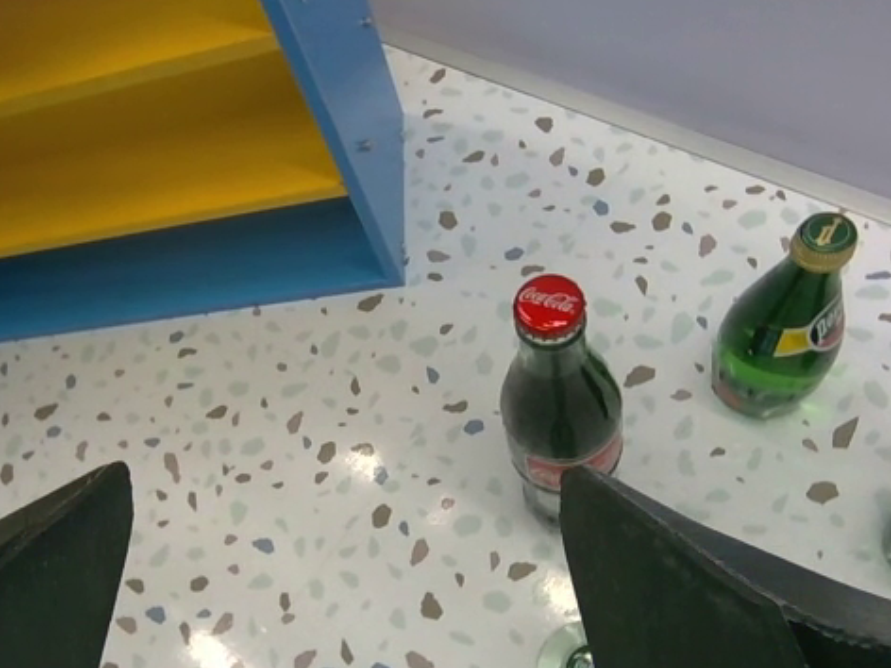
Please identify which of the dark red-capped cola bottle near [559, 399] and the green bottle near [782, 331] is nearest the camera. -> dark red-capped cola bottle
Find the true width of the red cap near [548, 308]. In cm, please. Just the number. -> 2.6
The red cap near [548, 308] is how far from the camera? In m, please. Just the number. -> 0.285
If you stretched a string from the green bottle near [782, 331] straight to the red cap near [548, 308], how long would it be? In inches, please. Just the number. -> 8.5
